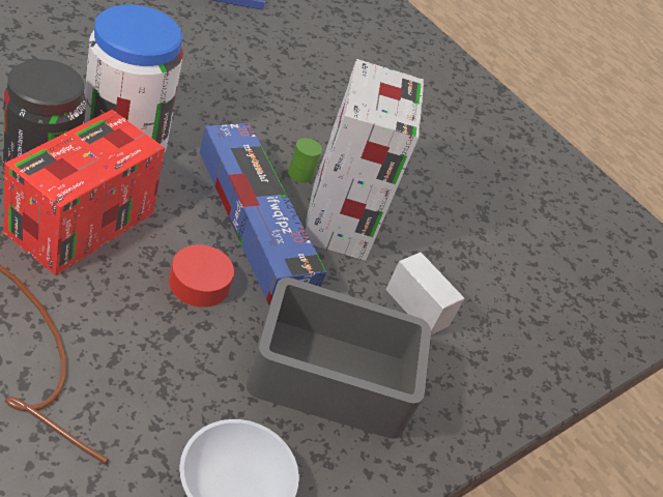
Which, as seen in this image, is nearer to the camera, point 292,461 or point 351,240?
point 292,461

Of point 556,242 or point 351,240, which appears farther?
point 556,242

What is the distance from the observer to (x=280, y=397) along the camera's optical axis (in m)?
0.714

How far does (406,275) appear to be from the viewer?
0.813 meters

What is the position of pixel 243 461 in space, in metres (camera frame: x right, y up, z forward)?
(-0.066, -0.160, 0.672)

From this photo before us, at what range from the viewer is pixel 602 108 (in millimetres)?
2554

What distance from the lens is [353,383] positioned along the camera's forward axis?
0.690 meters

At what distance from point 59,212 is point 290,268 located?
20.1cm

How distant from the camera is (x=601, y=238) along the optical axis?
986 millimetres

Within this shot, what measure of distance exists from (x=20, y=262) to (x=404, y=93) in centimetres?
36.3

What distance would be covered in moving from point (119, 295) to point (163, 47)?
22.2cm

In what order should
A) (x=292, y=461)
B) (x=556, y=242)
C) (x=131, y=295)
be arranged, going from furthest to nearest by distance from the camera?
1. (x=556, y=242)
2. (x=131, y=295)
3. (x=292, y=461)

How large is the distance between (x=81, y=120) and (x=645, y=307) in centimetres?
58.8

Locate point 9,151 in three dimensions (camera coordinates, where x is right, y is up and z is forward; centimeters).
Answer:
(-28.4, 8.5, 78.3)

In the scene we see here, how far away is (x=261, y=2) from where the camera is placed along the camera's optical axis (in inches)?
44.07

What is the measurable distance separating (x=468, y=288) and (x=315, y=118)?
27.0 centimetres

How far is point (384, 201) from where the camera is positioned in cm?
80.9

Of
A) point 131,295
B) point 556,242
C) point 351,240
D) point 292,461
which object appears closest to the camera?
point 292,461

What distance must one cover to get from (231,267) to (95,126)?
0.554ft

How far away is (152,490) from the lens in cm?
64.0

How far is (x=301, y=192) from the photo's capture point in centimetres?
90.8

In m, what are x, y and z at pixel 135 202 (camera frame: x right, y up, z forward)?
(-0.174, 0.041, 0.788)
